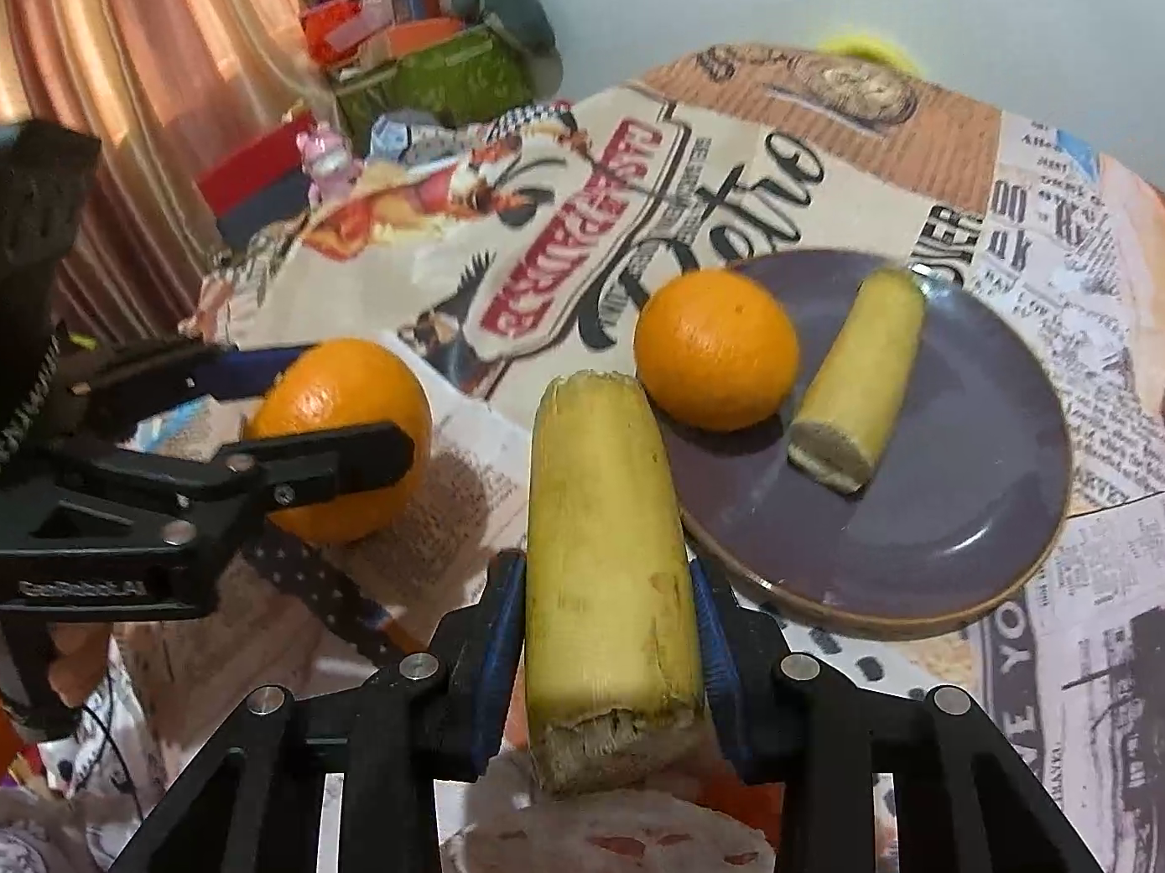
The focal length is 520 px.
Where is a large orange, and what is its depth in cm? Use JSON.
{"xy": [713, 347], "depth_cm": 17.4}
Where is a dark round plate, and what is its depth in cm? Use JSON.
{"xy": [960, 514], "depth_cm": 16.4}
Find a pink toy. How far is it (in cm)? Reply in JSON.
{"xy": [331, 165], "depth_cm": 72.4}
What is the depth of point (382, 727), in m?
0.06
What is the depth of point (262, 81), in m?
1.04
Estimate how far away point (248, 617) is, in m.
0.18
